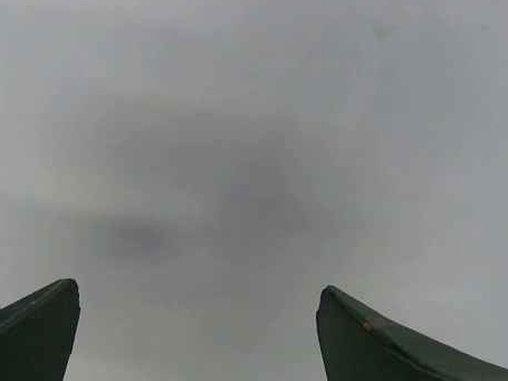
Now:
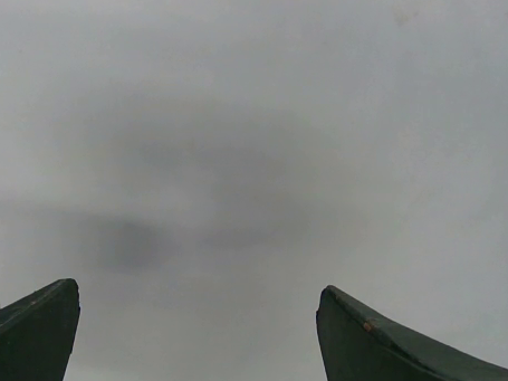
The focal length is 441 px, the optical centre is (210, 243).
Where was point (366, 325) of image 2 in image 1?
on the gripper
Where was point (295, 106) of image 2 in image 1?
[283, 114]
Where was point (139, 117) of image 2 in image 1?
[138, 125]
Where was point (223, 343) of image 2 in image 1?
[219, 337]
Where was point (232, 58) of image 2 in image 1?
[225, 70]
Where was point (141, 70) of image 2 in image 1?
[140, 82]
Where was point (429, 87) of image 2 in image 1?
[409, 95]
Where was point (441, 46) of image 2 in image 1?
[419, 57]
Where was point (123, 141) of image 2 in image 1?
[123, 147]
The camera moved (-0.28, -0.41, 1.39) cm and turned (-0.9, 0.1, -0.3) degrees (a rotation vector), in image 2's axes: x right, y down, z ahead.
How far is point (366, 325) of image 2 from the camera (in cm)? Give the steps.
Same point in image 1: it moves with the camera, so can't triangulate
Estimated depth ≈ 10.3 cm
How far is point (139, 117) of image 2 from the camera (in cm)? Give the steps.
Same point in image 1: (138, 125)
Lens distortion: small
Without the rotation = (138, 125) rotated by (0.9, -0.1, 0.3) degrees = (138, 117)
Shift in x = 138 - 139 = -1 px, too small to triangulate
Estimated depth ≈ 19.4 cm
